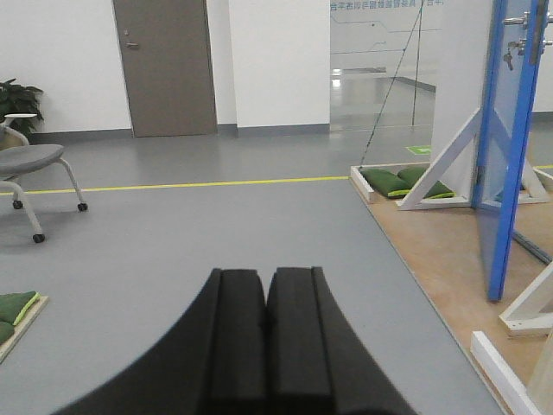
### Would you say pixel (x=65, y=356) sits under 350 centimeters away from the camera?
yes

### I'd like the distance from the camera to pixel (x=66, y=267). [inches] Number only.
81.1

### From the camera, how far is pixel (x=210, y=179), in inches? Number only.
126.4

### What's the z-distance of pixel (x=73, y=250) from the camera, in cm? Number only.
223.2

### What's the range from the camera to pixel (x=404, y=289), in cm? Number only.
174.7

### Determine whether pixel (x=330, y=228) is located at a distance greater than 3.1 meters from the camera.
no

